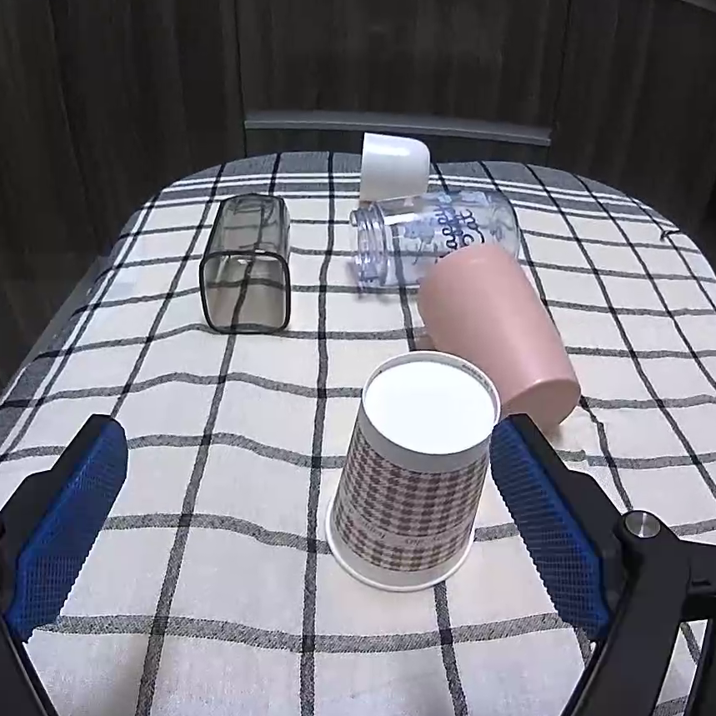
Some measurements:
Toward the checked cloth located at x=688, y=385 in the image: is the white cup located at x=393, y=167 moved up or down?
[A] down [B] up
A
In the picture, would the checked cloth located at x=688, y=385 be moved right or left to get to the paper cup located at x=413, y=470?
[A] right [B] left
B
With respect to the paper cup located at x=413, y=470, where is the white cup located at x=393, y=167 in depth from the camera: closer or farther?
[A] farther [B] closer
A
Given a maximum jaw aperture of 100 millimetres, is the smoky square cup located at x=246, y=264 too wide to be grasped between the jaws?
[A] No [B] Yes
A
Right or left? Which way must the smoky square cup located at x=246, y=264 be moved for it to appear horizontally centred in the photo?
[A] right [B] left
A
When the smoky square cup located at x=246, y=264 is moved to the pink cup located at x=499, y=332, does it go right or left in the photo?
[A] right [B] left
A
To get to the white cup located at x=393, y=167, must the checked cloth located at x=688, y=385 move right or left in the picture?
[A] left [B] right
A
